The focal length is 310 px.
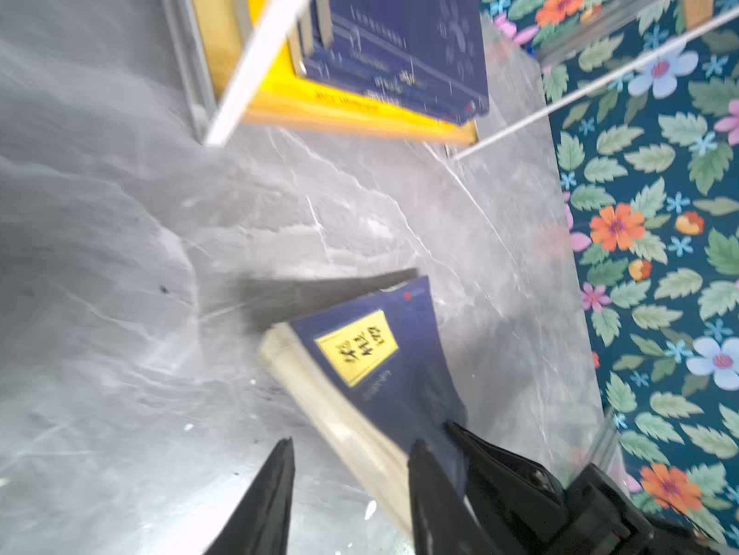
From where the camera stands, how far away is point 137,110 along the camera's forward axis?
0.542ft

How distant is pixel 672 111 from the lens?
0.590m

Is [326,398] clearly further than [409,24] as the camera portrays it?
No

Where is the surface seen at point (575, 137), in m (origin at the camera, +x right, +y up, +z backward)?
(0.442, 0.282, -0.695)

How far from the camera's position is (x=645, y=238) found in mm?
635

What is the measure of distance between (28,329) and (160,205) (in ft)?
0.255

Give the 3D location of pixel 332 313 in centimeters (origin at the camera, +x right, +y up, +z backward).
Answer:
(-2.3, -2.1, -18.9)

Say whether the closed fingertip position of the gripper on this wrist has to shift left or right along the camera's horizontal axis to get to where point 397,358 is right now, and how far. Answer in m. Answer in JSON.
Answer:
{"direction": "right", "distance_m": 0.025}

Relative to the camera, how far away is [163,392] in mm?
156

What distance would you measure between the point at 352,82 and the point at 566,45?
713mm

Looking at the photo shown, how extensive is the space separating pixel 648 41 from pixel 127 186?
2.814ft

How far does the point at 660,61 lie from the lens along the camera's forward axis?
23.40 inches

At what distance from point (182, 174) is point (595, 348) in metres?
0.841

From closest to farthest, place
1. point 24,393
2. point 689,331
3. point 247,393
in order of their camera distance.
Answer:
point 24,393 < point 247,393 < point 689,331

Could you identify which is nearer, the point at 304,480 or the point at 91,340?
the point at 91,340

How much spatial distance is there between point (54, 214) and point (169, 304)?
2.43 inches

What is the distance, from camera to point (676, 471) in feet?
2.101

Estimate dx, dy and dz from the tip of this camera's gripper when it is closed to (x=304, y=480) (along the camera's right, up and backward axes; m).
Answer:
(-0.038, -0.075, -0.109)

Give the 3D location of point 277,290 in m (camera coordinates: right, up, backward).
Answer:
(-0.063, -0.009, -0.207)

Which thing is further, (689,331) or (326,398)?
(689,331)

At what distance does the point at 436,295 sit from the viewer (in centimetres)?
32.7

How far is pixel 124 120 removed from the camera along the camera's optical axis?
0.160 metres

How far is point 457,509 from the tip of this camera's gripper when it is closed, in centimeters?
3.7

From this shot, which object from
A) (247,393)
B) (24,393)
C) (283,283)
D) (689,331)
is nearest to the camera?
(24,393)

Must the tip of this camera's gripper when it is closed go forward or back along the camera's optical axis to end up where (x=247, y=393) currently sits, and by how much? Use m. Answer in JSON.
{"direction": "forward", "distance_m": 0.092}

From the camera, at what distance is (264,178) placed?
212 mm

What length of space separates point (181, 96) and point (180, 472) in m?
0.200
